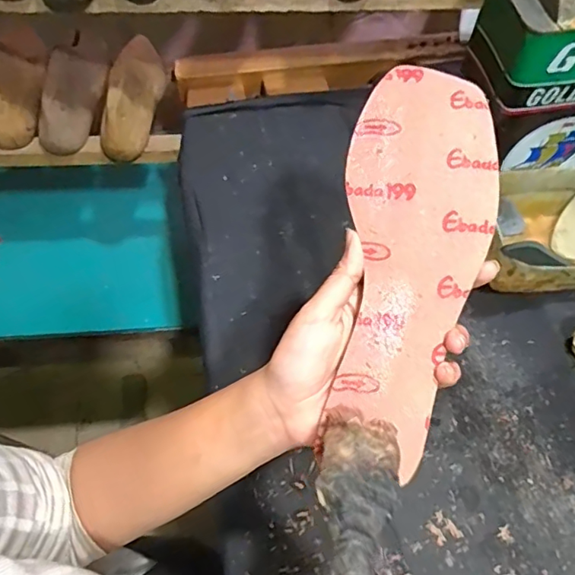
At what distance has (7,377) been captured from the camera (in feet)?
4.095

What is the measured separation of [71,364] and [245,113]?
845mm

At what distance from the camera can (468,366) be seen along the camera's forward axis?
1.824ft

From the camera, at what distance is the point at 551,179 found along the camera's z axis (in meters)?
0.586

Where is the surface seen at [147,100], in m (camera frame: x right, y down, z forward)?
(-0.185, -0.247, 0.700)

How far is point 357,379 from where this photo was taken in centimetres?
29.5

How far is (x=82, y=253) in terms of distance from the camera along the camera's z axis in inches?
36.63

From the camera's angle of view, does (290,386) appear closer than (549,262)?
Yes

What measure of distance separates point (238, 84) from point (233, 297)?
13.64 inches

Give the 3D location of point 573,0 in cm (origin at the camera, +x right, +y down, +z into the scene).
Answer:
(23.1, -23.2, 42.9)

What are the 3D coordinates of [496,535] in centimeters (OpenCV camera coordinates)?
(17.5, 20.8, 44.6)

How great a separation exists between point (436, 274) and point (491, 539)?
0.909 ft

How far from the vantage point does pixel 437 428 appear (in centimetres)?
48.9

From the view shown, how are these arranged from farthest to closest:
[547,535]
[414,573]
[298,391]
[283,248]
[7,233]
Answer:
[7,233]
[283,248]
[547,535]
[414,573]
[298,391]

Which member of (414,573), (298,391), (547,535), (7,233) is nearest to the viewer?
(298,391)

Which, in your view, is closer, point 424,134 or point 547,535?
point 424,134

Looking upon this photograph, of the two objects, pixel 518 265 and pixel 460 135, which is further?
pixel 518 265

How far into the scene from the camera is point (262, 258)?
585 mm

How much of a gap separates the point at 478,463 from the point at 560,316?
0.189 meters

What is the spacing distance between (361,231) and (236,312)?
27.1 centimetres

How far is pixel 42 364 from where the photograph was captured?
126.5cm

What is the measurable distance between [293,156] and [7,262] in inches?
22.23

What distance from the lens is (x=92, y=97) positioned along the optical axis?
71.2cm
